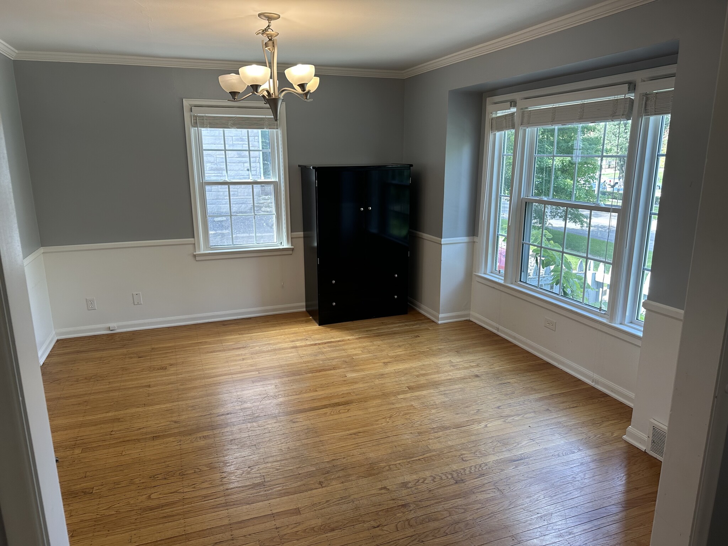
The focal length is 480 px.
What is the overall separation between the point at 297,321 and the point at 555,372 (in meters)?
2.49

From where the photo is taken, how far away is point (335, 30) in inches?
130

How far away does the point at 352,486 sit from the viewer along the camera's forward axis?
8.09ft

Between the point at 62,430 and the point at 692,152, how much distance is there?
385cm

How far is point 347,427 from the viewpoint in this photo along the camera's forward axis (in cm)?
301

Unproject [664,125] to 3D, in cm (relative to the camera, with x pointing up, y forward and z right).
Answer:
(91, 297, 185)

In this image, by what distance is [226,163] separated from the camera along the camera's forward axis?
15.5ft

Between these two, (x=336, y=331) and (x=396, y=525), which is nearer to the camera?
(x=396, y=525)

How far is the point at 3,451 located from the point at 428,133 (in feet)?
14.4

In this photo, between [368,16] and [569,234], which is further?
[569,234]

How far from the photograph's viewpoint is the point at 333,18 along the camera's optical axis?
3023 mm

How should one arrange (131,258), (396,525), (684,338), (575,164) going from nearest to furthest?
1. (684,338)
2. (396,525)
3. (575,164)
4. (131,258)

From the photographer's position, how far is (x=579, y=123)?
11.4 ft

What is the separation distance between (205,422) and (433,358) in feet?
6.14

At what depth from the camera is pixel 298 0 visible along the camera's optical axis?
2650mm

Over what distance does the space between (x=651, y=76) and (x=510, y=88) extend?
1361 millimetres

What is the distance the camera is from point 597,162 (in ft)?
11.4

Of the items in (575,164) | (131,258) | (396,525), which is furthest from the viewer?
(131,258)

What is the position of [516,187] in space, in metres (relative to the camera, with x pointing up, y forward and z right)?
(0.75, 4.23, 1.34)

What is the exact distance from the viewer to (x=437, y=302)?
4.91m

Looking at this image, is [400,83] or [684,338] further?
[400,83]

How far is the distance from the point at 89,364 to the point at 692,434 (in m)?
4.11

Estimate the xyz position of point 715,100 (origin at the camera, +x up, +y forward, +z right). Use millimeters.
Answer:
(413, 1160, 843)
